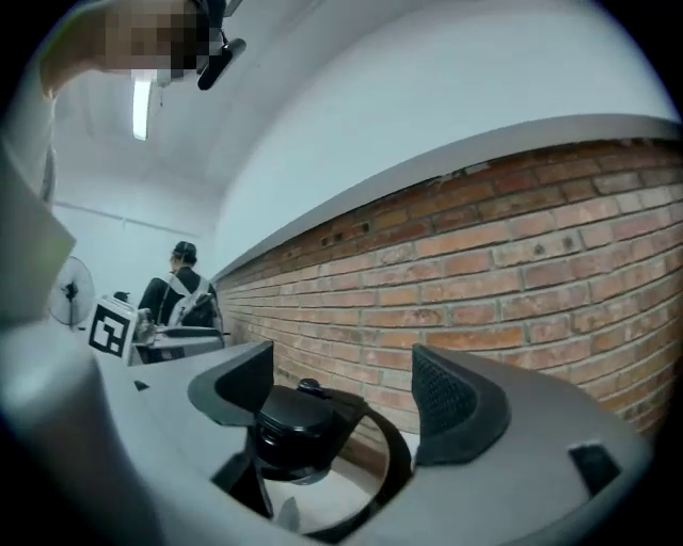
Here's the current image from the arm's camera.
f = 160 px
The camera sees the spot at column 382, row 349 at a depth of 41 centimetres.
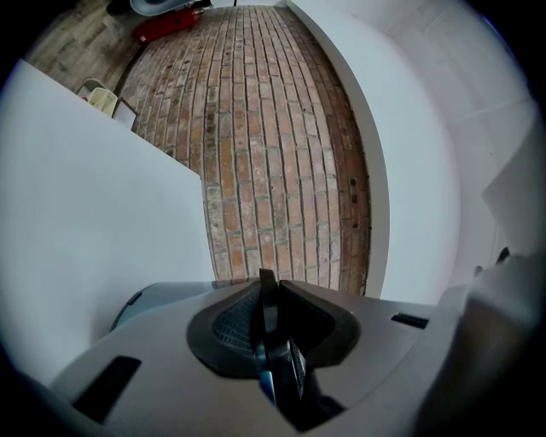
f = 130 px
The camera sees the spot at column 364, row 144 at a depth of 45 centimetres.
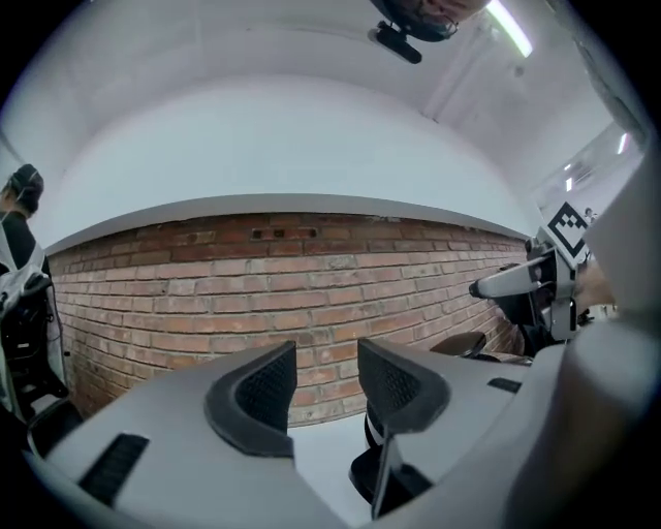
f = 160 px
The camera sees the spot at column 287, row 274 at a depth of 49 centimetres.
